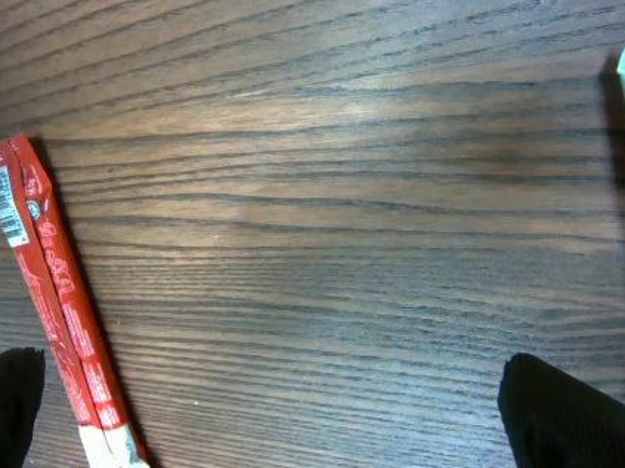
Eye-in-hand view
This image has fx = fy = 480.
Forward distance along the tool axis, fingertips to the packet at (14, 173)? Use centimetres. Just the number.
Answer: 10.3
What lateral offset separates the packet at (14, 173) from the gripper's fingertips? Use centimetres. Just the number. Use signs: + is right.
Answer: -10.3
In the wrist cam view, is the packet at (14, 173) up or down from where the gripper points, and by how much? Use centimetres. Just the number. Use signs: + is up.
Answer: +0.3
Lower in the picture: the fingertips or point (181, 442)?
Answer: point (181, 442)
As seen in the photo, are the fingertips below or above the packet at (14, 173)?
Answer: below
